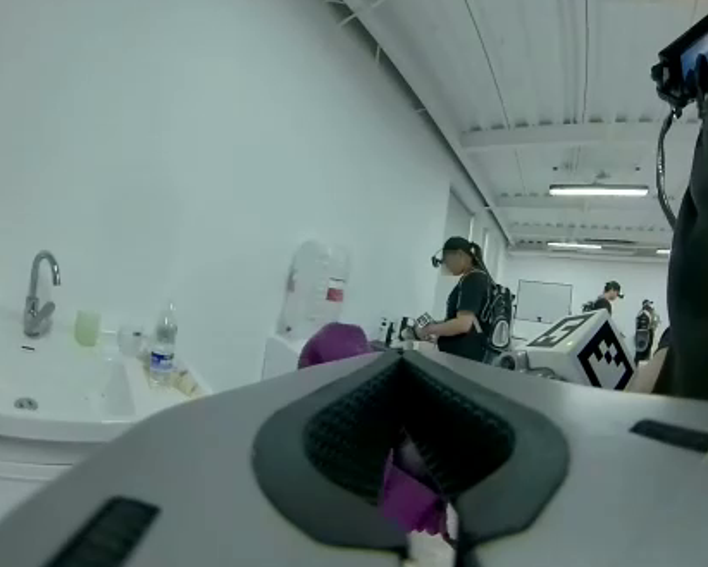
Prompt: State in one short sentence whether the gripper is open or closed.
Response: The gripper looks closed, with its dark fingertips meeting at the top.

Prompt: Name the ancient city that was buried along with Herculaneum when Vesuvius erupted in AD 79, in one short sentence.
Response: The city was Pompeii.

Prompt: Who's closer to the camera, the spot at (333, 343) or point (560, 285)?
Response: The spot at (333, 343) is closest.

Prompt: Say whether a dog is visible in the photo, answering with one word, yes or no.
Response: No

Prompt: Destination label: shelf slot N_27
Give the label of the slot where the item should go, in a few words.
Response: Shelf slot N_27

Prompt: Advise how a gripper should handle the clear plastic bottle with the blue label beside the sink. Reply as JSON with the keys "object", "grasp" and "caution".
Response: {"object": "clear plastic bottle with a blue label", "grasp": "hold it around the middle and keep it upright", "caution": "squeeze gently so the thin plastic does not buckle"}

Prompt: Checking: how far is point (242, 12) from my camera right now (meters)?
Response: Looks like 0.76 m.

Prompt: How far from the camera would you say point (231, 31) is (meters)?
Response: That's 0.77 m.

